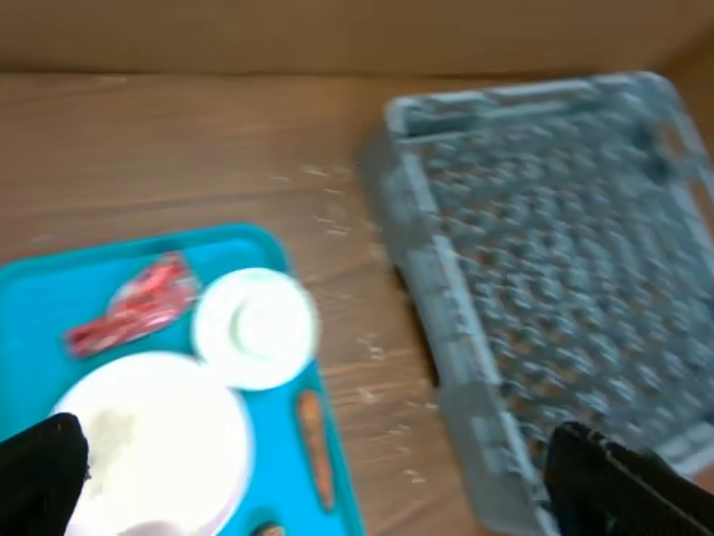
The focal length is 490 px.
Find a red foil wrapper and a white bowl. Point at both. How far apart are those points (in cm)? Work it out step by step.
Red foil wrapper: at (156, 297), depth ≈ 47.0 cm
White bowl: at (170, 483), depth ≈ 45.3 cm
Offset in the image plane ≈ 17.5 cm
Depth offset = 47.0 − 45.3 = 1.7 cm
Distance = √(offset in the image plane² + depth offset²) = √(17.5² + 1.7²) = 17.6 cm
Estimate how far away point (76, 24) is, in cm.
48.2
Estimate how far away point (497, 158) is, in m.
0.670
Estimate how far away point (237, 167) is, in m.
0.573
